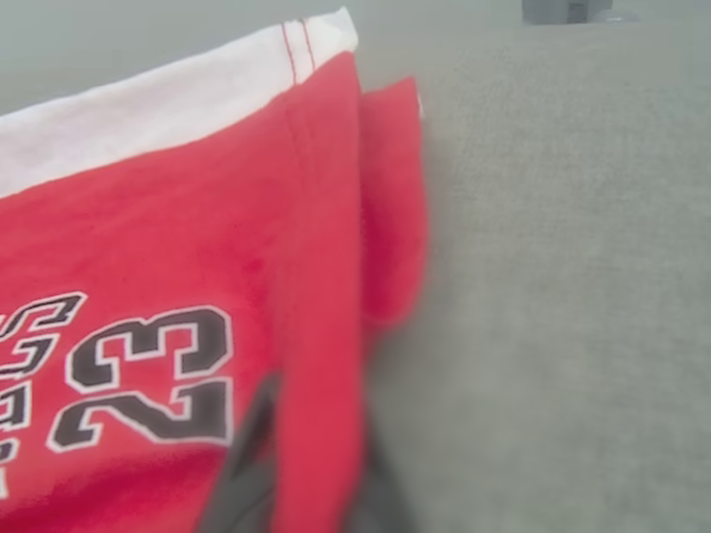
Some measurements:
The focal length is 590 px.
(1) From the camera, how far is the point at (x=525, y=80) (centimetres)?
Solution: 19.1 cm
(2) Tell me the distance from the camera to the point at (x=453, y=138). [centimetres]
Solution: 16.9 cm
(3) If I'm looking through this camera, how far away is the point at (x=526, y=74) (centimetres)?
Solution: 19.5 cm
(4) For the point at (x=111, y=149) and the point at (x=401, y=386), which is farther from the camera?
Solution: the point at (x=111, y=149)
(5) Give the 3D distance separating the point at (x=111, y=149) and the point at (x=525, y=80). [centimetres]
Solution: 12.3 cm
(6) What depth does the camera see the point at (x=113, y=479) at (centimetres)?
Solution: 8.8 cm
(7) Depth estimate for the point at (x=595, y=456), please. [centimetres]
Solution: 9.1 cm
